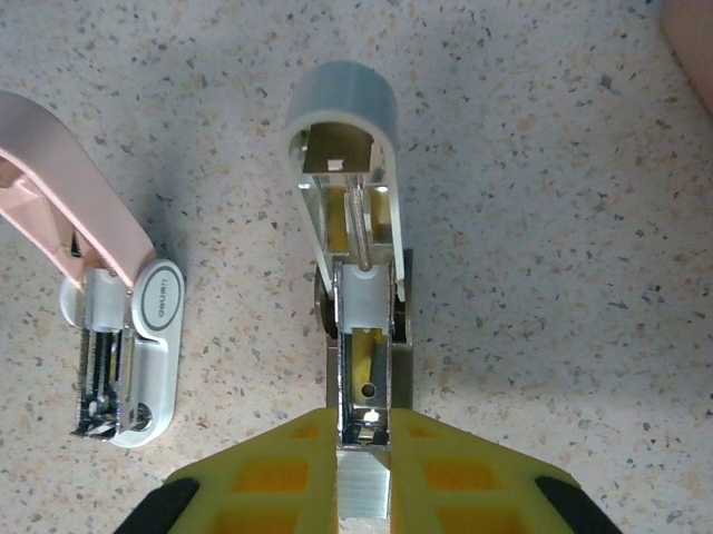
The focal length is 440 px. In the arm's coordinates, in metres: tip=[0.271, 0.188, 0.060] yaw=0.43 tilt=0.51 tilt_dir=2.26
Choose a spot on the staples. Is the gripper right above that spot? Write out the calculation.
Staples: at (362, 494)
Going straight down, the gripper lands at: (380, 396)
Offset right in the picture ≈ -0.004 m
Offset up in the picture ≈ -0.026 m
Picture right, in the arm's axes = (cos(yaw), sin(yaw)) = (cos(0.43), sin(0.43)) = (0.909, 0.417)
Picture up, in the arm's axes = (-sin(yaw), cos(yaw)) = (-0.417, 0.909)
Move = offset right × picture right + offset up × picture up = -0.004 × (0.909, 0.417) + (-0.026) × (-0.417, 0.909) = (0.007, -0.025) m
New position = tip + move = (0.271, 0.188) + (0.007, -0.025) = (0.278, 0.163) m
Length of the move = √(0.007² + (-0.025)²) = 0.026 m
Lined up (within 0.02 m)? 0.026 ≥ 0.02, so no
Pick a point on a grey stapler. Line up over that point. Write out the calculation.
Grey stapler: at (357, 223)
Going straight down, the gripper lands at: (380, 396)
Offset right in the picture ≈ -0.002 m
Offset up in the picture ≈ 0.046 m
Picture right, in the arm's axes = (cos(yaw), sin(yaw)) = (cos(0.43), sin(0.43)) = (0.909, 0.417)
Picture up, in the arm's axes = (-sin(yaw), cos(yaw)) = (-0.417, 0.909)
Move = offset right × picture right + offset up × picture up = -0.002 × (0.909, 0.417) + 0.046 × (-0.417, 0.909) = (-0.021, 0.041) m
New position = tip + move = (0.271, 0.188) + (-0.021, 0.041) = (0.250, 0.229) m
Length of the move = √((-0.021)² + 0.041²) = 0.046 m
Lined up to begin with (within 0.02 m)? 0.046 ≥ 0.02, so no
